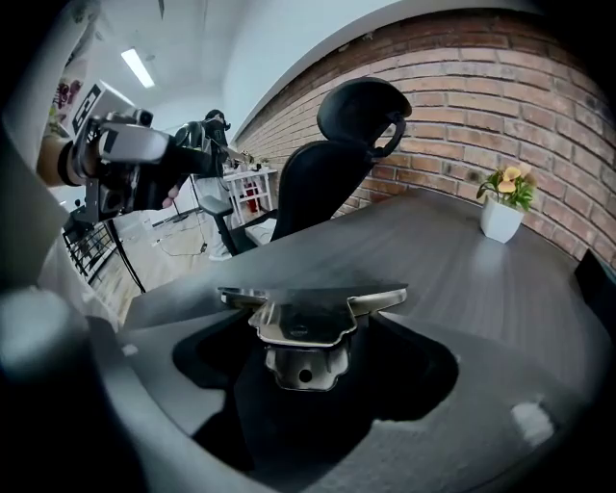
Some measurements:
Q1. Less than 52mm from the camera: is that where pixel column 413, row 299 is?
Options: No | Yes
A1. No

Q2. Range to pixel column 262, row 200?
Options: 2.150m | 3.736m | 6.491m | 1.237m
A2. 2.150m

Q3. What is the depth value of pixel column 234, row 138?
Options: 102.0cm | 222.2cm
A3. 222.2cm

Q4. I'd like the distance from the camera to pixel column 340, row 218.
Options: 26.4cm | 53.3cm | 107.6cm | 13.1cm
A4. 26.4cm

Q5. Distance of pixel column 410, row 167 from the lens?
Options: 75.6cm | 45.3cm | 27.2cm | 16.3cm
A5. 45.3cm

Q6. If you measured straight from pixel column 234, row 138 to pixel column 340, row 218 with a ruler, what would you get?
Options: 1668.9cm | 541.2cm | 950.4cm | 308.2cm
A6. 308.2cm

